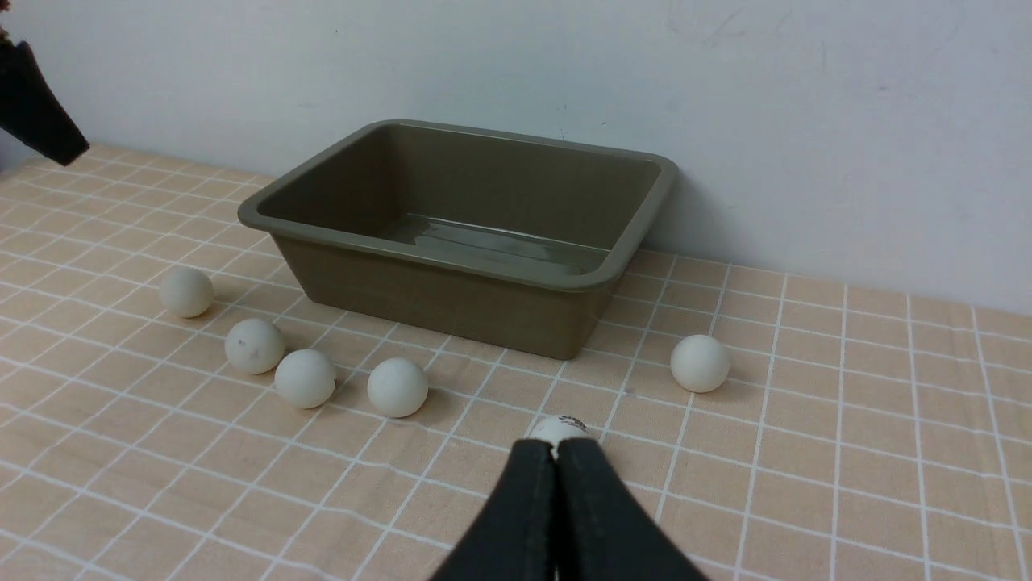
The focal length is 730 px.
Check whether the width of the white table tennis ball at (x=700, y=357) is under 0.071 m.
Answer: Yes
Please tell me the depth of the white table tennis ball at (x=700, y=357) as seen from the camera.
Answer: 499 mm
